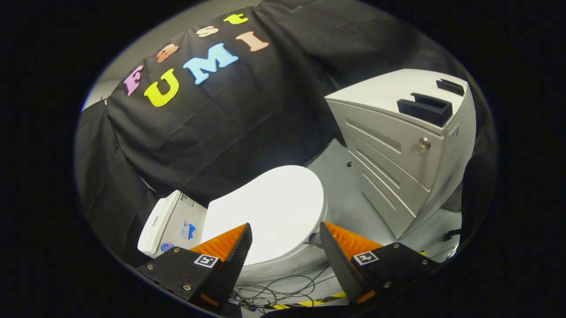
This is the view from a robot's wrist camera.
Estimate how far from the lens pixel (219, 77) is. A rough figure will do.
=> About 747 millimeters.
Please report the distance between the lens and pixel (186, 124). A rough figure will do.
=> About 807 millimeters.
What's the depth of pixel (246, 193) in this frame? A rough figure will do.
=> About 448 millimeters.
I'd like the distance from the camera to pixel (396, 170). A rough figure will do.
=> About 241 millimeters.
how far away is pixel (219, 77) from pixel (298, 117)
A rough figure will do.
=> About 698 millimeters.
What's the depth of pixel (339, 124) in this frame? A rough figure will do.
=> About 459 millimeters.
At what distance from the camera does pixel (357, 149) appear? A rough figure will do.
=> About 427 millimeters.
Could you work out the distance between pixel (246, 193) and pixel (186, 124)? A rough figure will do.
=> About 806 millimeters.
